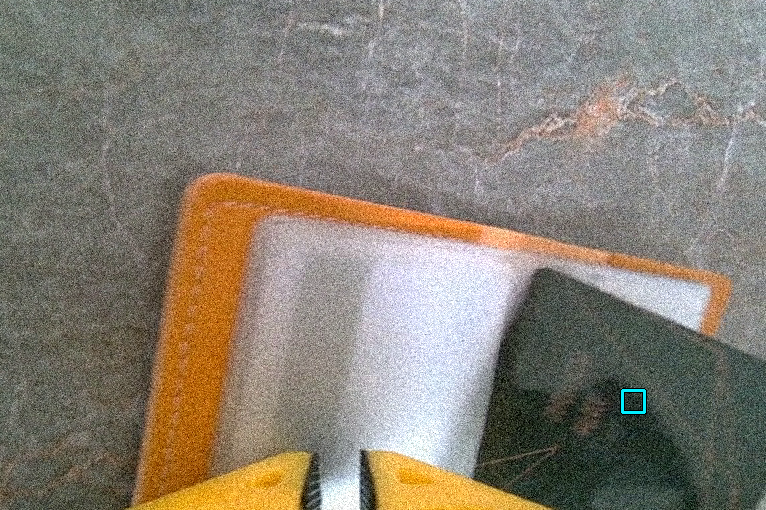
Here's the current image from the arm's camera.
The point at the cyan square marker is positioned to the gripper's right.
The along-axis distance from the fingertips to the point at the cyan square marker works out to 0.4 inches.
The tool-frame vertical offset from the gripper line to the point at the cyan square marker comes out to 0.3 inches up.
